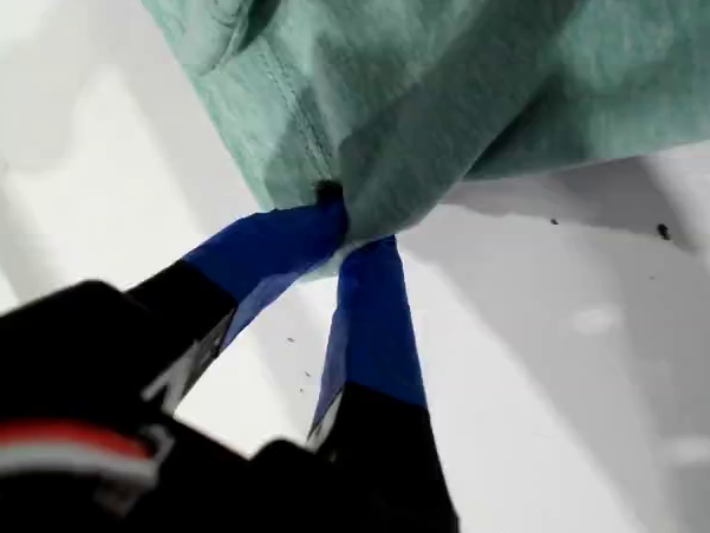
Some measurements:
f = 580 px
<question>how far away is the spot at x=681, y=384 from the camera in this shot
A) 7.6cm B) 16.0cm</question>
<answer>B)</answer>
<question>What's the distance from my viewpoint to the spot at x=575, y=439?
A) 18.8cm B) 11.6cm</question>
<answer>A)</answer>
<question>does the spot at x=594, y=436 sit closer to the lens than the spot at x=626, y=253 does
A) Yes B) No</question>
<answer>B)</answer>
